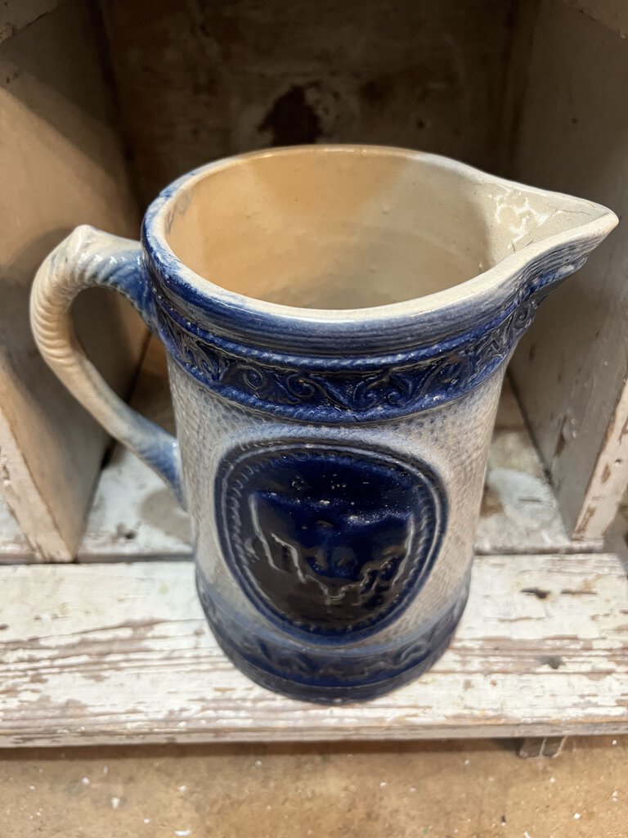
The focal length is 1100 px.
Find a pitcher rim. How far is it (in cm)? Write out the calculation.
Position in the image: (370, 314)
Endpoints: (149, 257), (615, 223)
Span in pixels = √((615 - 149)² + (257 - 223)²) = 467 px
Physical span ≈ 16.6 cm
Depth = focal length · physical span / span in pixels = 1100 · 16.6 / 467 = 39.1 cm
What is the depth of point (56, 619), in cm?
55.7
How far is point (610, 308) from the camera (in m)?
0.52
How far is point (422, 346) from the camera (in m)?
0.39
